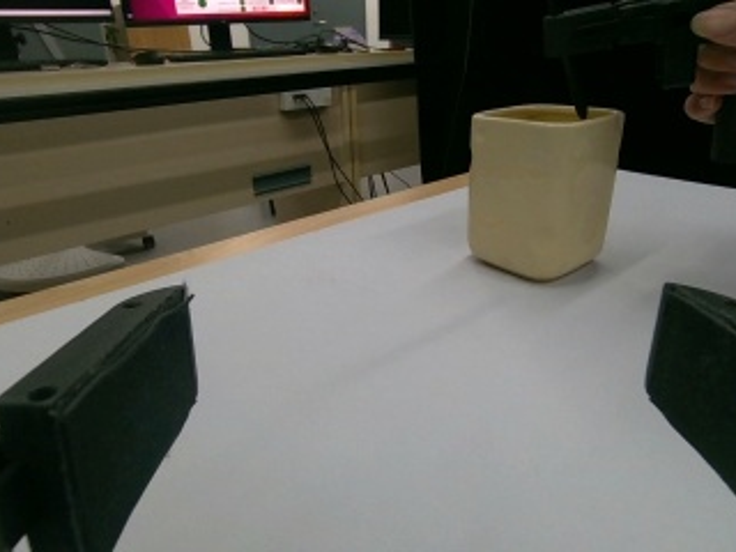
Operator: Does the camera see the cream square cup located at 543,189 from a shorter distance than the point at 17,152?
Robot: Yes
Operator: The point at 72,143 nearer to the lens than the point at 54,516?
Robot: No
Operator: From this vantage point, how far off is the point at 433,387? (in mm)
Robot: 253
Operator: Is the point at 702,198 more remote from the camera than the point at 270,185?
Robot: No
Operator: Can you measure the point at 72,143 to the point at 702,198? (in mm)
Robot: 1284
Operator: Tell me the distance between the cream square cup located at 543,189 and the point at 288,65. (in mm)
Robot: 1133
